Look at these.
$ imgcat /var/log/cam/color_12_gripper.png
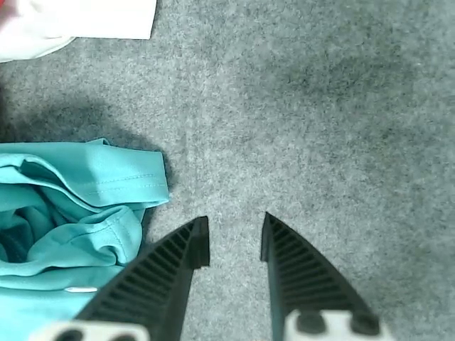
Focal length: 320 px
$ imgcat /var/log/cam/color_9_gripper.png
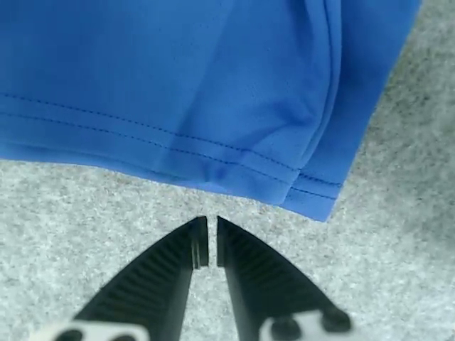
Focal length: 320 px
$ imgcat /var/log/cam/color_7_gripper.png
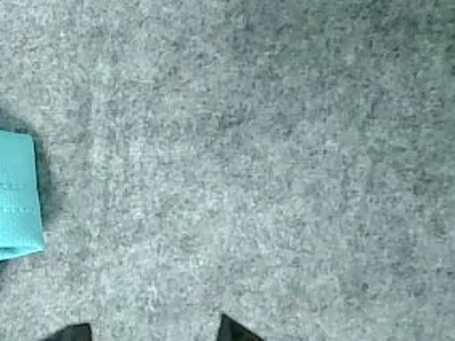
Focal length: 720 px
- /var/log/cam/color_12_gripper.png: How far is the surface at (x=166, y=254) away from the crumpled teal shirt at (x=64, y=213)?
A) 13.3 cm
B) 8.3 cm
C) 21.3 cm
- A)
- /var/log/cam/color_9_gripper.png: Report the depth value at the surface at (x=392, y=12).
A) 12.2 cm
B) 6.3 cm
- A)
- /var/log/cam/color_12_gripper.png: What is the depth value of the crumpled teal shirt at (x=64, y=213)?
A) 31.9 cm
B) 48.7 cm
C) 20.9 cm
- C)
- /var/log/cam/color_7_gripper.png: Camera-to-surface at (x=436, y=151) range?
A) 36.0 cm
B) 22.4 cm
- B)
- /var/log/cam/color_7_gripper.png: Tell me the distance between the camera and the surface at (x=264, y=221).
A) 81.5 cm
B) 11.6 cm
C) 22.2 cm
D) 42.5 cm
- C)
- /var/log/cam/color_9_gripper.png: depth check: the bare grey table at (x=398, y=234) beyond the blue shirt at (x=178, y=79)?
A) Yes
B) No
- A)
